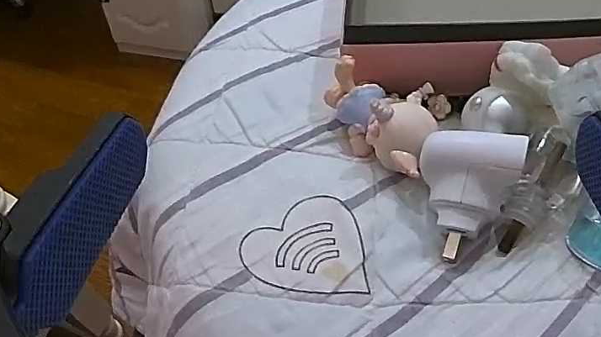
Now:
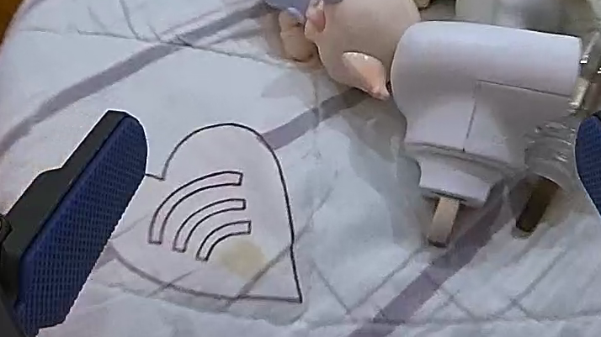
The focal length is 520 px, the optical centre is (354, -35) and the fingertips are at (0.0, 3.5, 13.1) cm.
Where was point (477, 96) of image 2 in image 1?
[469, 173]
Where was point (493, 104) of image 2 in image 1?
[478, 177]
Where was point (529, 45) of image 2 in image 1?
[500, 142]
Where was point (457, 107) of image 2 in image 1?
[457, 179]
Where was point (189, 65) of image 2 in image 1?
[291, 162]
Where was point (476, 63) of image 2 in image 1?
[469, 154]
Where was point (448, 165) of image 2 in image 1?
[453, 212]
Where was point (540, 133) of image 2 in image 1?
[511, 193]
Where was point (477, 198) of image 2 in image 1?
[471, 231]
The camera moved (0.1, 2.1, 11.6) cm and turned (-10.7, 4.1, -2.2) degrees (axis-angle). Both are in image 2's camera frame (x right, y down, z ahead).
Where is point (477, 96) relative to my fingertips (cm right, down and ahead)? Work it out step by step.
In image 1: (469, 173)
Lens distortion: too large to triangulate
Estimated depth ≈ 13.9 cm
Right of the camera = (x - centre x) × depth / focal length = (477 - 354) × 13.9 / 520 = 3.3 cm
Down from the camera = (y - centre y) × depth / focal length = (96 - (-35)) × 13.9 / 520 = 3.5 cm
Offset = (right, down, depth) - fingertips = (3.3, 3.5, 13.9) - (0.0, 3.5, 13.1) = (3.3, 0.0, 0.8) cm
If I closed now, would that point be between the fingertips? maybe
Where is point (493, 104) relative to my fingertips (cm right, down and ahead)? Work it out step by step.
In image 1: (478, 177)
Lens distortion: too large to triangulate
Estimated depth ≈ 13.8 cm
Right of the camera ≈ 3.9 cm
Down from the camera ≈ 3.9 cm
Offset = (right, down, depth) - fingertips = (3.9, 3.9, 13.8) - (0.0, 3.5, 13.1) = (3.9, 0.4, 0.7) cm
If I closed now, would that point be between the fingertips? maybe
